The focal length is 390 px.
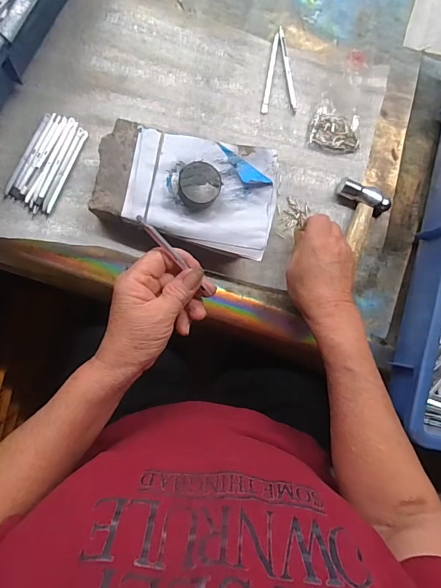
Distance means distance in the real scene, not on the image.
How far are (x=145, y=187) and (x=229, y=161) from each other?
83 millimetres

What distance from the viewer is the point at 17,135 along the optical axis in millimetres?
387

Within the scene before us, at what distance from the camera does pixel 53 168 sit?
0.39 m

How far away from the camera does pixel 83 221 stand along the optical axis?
1.296ft

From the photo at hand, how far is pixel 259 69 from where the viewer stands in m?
0.43

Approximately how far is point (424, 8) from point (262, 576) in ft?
1.92

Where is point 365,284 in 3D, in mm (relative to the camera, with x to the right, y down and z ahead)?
(165, -11, 446)

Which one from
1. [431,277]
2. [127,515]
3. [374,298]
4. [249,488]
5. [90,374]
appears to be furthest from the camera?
[374,298]

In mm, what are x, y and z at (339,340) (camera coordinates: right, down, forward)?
(107, 42, 352)

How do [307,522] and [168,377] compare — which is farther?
[168,377]

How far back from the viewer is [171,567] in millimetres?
213

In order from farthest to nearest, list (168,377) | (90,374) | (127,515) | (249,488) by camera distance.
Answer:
(168,377)
(90,374)
(249,488)
(127,515)

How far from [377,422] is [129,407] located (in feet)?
1.03

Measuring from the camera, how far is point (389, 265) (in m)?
0.45

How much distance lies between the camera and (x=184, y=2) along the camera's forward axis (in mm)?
421

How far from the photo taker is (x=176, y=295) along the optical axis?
322 mm

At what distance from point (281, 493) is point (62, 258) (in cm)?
29.5

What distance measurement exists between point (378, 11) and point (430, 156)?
0.569 ft

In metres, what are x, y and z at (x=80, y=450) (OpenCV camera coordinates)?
(-0.116, 0.130, 0.323)

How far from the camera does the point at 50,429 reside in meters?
0.30

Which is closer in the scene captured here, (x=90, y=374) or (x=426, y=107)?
(x=90, y=374)

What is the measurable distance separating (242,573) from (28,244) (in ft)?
1.10

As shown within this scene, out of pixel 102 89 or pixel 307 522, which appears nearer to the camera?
pixel 307 522
